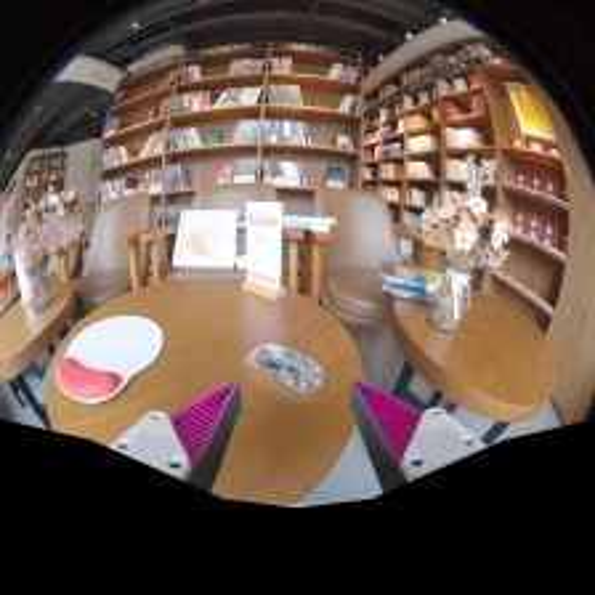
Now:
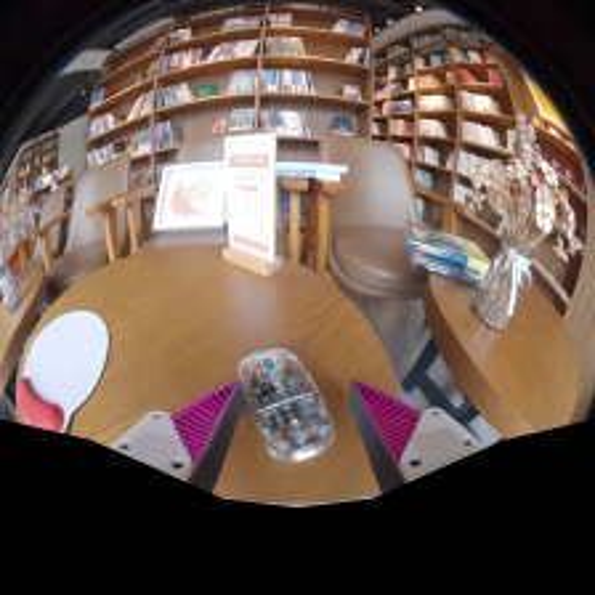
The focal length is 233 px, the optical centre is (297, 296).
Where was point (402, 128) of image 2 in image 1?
[392, 172]
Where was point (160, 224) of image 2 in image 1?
[179, 261]
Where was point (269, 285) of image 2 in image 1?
[276, 307]
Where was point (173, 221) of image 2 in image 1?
[190, 260]
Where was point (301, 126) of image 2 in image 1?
[298, 176]
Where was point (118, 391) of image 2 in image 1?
[173, 362]
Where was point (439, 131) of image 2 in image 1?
[426, 172]
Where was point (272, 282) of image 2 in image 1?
[278, 305]
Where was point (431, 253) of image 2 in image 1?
[396, 282]
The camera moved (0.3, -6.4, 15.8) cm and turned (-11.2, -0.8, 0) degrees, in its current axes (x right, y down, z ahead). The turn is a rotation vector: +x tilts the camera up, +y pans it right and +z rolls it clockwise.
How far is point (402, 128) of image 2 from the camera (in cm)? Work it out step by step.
Match in image 1: (392, 172)
Lens distortion: too large to triangulate
Estimated depth ≈ 235.4 cm
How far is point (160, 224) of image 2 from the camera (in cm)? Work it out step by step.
Match in image 1: (179, 261)
Lens distortion: too large to triangulate
Estimated depth ≈ 77.6 cm
